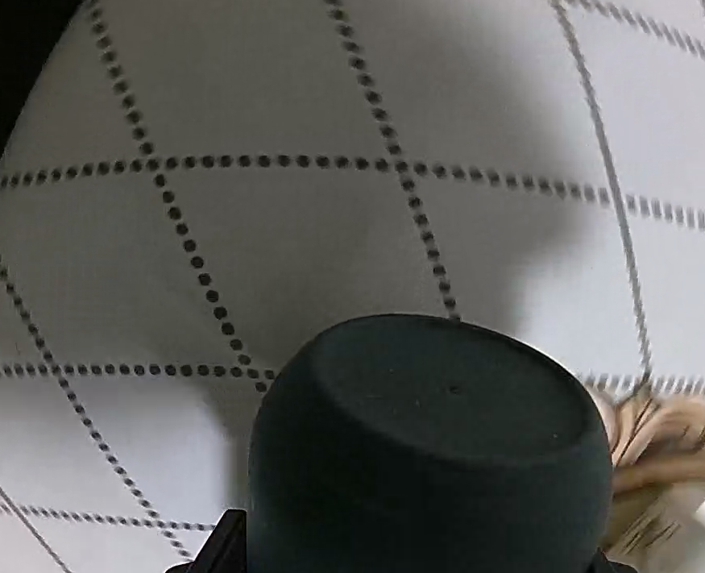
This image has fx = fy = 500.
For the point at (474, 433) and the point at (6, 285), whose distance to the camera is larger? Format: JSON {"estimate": "point at (6, 285)"}
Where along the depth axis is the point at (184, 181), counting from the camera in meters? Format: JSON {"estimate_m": 0.126}
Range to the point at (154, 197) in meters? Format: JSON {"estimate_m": 0.127}
